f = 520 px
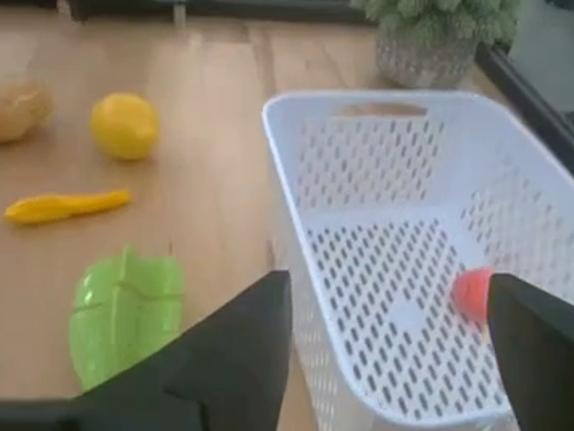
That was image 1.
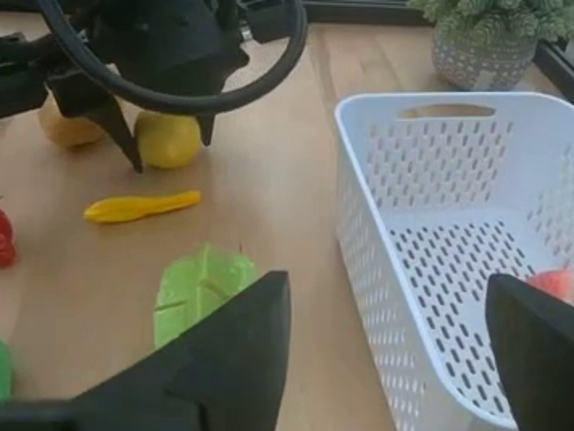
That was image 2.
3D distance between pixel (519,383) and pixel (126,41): 0.240 metres
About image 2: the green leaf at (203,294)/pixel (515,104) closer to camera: the green leaf at (203,294)
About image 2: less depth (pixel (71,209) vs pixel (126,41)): pixel (126,41)
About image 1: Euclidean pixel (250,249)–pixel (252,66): 0.234 metres
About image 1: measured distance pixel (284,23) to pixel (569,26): 3.346 metres
